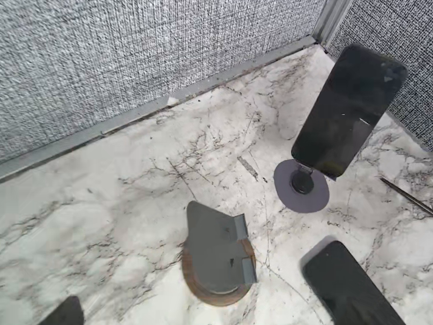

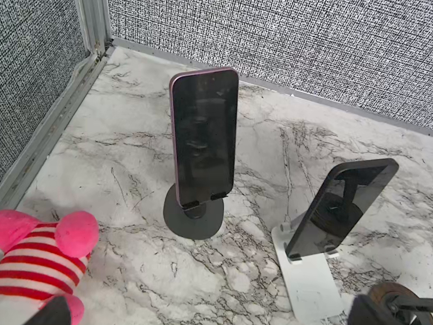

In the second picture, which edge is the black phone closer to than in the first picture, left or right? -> left
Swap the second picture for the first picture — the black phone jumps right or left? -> right
